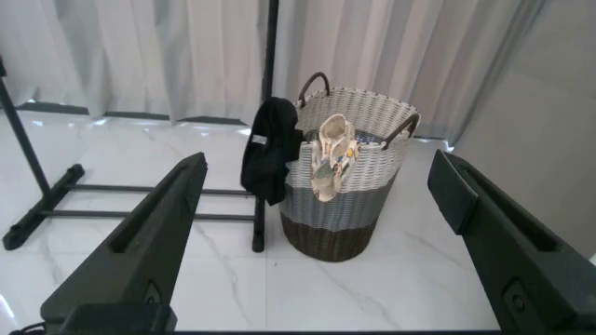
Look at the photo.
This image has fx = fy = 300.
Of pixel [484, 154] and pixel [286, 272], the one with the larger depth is pixel [484, 154].
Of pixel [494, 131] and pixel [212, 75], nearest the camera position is pixel [494, 131].
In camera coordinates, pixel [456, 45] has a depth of 1.52 metres.
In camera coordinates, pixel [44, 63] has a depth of 1.44 metres.
